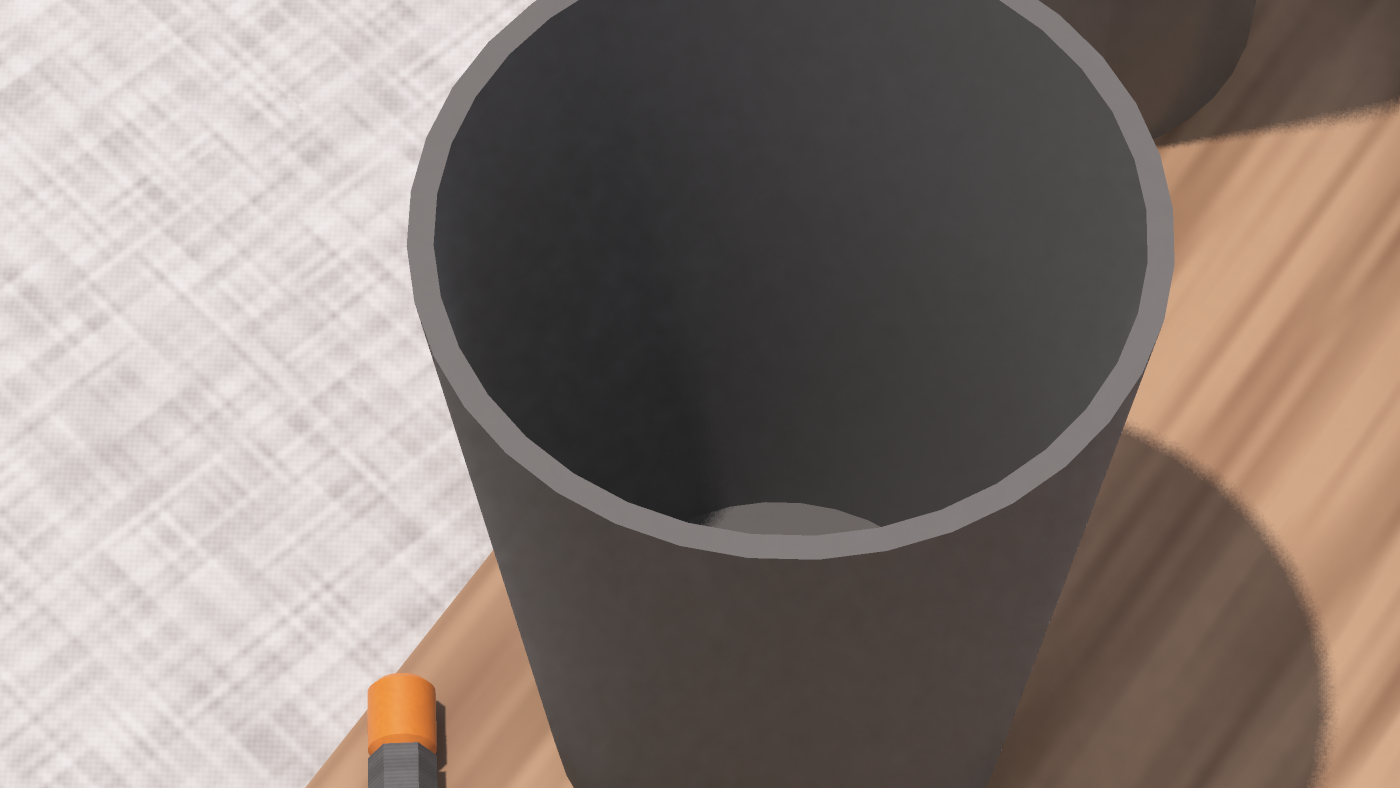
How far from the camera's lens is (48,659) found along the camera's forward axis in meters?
0.635

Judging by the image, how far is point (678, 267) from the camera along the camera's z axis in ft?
1.967

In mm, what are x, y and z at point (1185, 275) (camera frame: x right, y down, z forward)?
(67, -16, 665)

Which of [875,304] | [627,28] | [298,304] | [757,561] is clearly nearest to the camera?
[757,561]

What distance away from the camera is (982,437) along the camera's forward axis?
609 millimetres

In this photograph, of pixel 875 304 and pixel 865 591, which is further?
pixel 875 304

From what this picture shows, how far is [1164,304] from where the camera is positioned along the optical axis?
20.94 inches

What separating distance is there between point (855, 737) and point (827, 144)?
0.074m

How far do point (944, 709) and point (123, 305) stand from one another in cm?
15.4

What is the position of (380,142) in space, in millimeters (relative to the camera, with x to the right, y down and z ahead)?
(-45, -36, 679)

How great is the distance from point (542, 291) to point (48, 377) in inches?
4.09

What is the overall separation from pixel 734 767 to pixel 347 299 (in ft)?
0.397

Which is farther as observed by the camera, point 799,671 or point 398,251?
point 398,251

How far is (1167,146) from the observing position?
677mm

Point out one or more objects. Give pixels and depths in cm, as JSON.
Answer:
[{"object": "cup", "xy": [787, 367], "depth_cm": 61.9}]

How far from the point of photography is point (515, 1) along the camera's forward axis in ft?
2.271

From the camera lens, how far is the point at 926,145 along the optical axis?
1.901ft

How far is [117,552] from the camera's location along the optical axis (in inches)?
25.34
